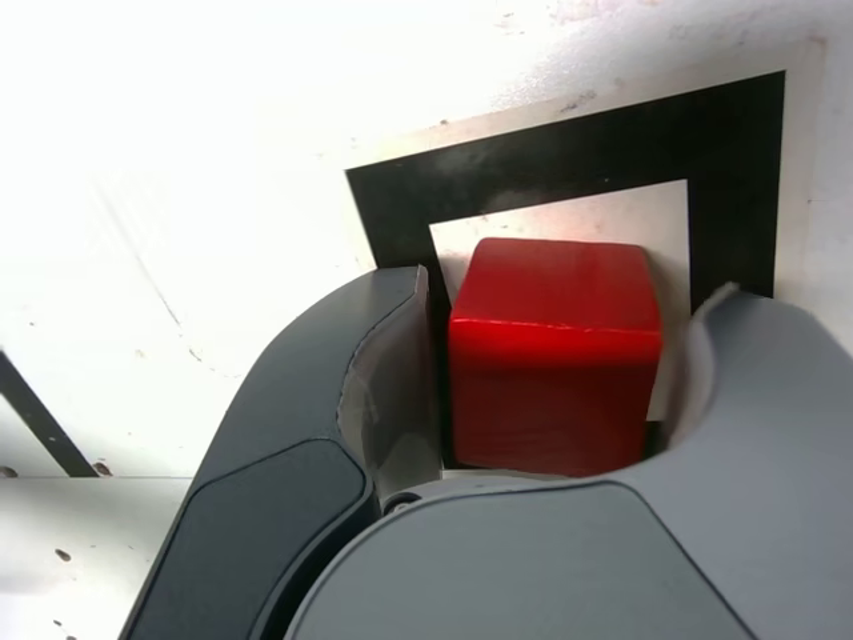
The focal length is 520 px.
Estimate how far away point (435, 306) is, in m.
0.15
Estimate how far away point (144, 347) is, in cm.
18.6
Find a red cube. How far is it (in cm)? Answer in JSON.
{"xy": [553, 348], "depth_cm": 10.0}
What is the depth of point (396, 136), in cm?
12.6
